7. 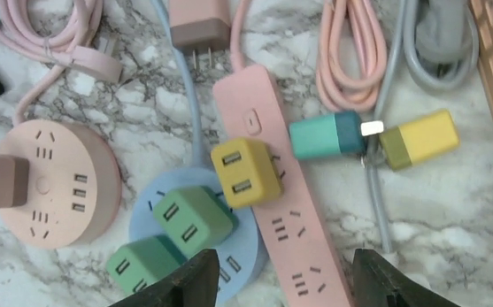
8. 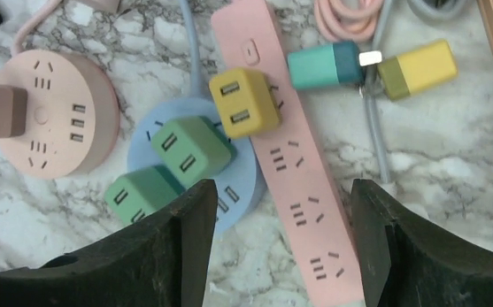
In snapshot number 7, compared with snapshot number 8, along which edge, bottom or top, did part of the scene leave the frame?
Bottom.
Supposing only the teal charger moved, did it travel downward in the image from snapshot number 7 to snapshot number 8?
No.
